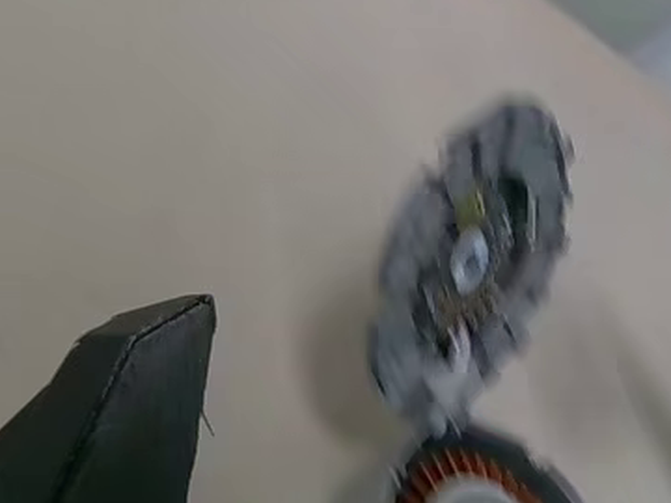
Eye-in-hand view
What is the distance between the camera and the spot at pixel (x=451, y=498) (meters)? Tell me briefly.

Roughly 0.19 meters from the viewpoint.

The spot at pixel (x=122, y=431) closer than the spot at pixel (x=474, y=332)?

Yes.

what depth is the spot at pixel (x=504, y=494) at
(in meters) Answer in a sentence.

I'd say 0.20 meters.

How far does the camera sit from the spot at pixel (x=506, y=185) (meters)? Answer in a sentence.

The spot at pixel (x=506, y=185) sits about 0.20 meters away.

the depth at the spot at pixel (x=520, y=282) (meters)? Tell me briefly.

Estimated at 0.22 meters.

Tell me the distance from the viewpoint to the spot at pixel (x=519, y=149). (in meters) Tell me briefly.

0.20 meters from the camera.

